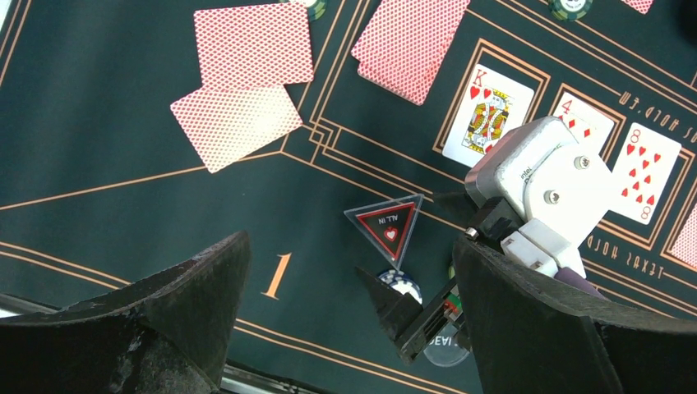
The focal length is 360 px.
<question>left or right to line up w/ the red-backed card seen at (x=252, y=38)?
Options: right | left</question>
<answer>left</answer>
<question>How far must you still advance to be level with the red-backed card seen at (x=252, y=38)?
Options: 0.193 meters | 0.096 meters</question>
<answer>0.193 meters</answer>
